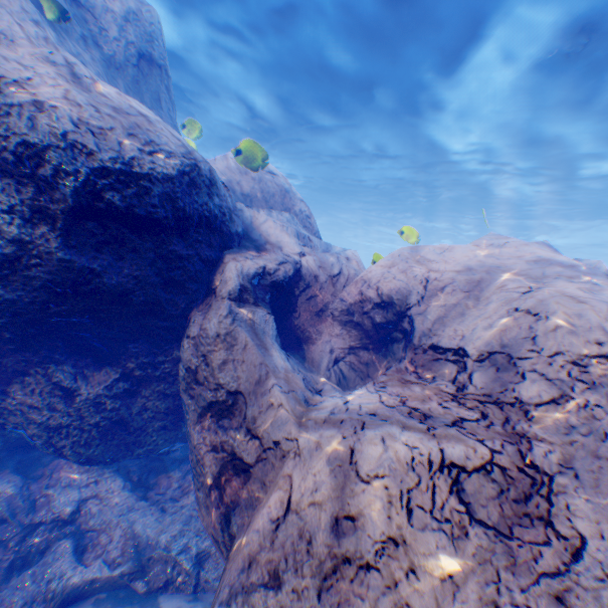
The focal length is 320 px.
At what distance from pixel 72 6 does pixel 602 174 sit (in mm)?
20442

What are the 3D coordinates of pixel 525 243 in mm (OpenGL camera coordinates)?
(3775, 1031, -5409)

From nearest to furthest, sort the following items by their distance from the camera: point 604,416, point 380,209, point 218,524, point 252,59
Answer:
point 604,416 < point 218,524 < point 252,59 < point 380,209

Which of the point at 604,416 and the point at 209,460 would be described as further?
the point at 209,460

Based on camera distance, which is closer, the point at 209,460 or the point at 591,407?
the point at 591,407

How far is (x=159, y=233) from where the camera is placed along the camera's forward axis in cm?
416

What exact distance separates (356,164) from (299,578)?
18.9 meters

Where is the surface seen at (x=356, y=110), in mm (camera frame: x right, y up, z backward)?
(2113, 7822, -12905)

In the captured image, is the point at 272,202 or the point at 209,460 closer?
the point at 209,460

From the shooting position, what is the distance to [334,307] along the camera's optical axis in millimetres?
5643

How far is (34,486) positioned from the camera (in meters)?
5.62

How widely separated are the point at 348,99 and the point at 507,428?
12.9 m

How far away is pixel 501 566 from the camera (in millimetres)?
2586

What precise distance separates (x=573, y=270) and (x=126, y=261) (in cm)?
590

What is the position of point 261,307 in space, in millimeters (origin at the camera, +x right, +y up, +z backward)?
(-626, -43, -4803)

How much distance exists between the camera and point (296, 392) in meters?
4.29

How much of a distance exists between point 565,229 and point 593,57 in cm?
2015

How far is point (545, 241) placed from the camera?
5.89 m

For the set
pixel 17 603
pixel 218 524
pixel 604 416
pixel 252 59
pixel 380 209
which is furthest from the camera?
pixel 380 209

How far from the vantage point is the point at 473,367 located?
12.7ft

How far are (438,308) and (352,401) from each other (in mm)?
1931

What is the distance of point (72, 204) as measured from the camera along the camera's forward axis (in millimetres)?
3498

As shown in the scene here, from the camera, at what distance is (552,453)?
9.34 ft
